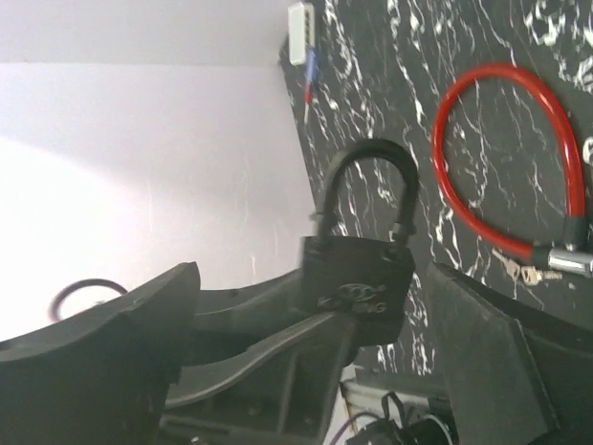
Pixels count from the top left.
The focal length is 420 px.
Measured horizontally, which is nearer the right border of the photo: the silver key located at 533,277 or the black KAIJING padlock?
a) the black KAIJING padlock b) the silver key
b
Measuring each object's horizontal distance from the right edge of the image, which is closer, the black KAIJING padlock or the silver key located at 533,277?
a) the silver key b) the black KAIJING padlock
a
